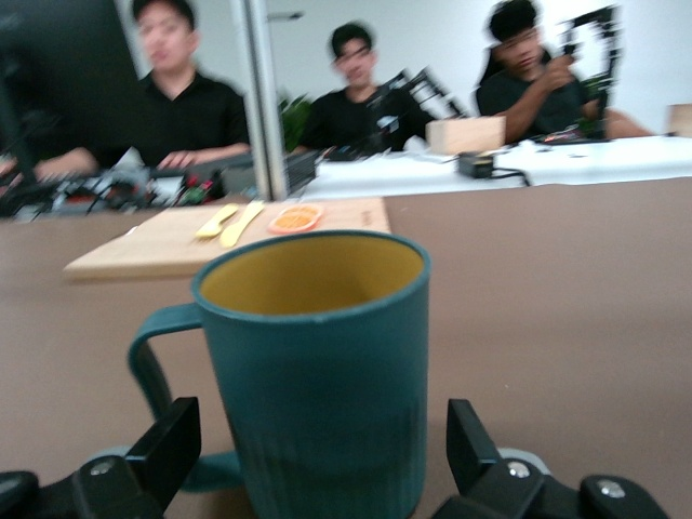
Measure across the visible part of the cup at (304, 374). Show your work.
True size: about 10.4 cm
Opposite edges: (134, 374), (426, 374)
Size in the image = 426 - 134 = 292 px
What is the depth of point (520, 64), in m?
1.801
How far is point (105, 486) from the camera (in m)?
0.097
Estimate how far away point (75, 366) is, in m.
0.277
